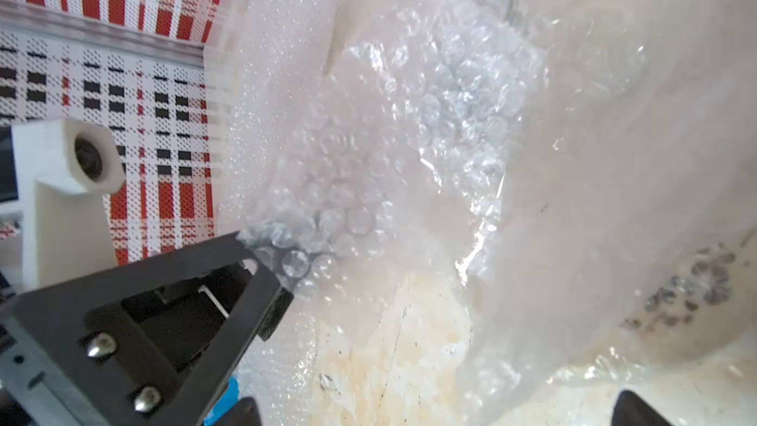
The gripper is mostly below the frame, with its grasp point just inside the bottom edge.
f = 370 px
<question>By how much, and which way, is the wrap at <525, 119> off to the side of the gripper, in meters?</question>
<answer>Right by 0.034 m</answer>
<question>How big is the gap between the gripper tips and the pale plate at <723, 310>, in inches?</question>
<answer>3.9 in</answer>
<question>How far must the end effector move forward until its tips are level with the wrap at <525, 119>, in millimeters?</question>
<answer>71 mm</answer>
